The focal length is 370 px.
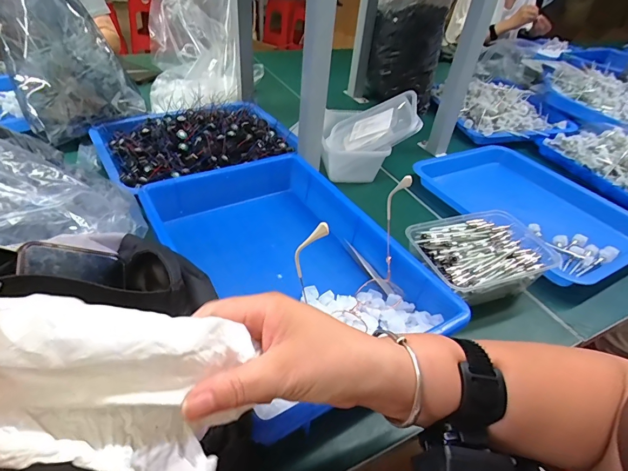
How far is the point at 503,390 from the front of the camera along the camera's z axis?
0.254 metres

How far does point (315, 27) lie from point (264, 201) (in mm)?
265

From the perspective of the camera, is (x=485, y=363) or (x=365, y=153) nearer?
(x=485, y=363)

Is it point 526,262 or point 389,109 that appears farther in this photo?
point 389,109

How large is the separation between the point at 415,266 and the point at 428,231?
0.235ft

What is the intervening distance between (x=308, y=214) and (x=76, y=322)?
0.428m

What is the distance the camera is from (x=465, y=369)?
0.830 ft

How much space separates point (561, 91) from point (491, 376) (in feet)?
3.002

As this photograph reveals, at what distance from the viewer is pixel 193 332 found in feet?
0.675

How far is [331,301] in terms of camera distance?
1.385ft

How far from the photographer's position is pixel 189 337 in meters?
0.203

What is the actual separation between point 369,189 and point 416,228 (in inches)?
8.09

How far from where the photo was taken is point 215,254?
49.4 centimetres

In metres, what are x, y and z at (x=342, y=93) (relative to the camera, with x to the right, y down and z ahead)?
(0.078, -0.391, 1.025)

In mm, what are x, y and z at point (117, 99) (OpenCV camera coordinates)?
(-364, -252, 691)

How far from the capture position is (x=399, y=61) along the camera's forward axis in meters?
0.859

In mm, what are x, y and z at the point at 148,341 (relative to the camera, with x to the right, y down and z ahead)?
(-82, 52, 185)

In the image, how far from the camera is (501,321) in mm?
463

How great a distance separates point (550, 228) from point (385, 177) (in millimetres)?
302

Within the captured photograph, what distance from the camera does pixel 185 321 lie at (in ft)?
0.675

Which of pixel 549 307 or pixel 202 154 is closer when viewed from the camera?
pixel 549 307

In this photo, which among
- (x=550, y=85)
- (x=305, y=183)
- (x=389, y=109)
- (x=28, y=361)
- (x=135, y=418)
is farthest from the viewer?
(x=550, y=85)

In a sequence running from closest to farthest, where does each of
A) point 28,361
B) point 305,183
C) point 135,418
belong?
point 28,361 < point 135,418 < point 305,183
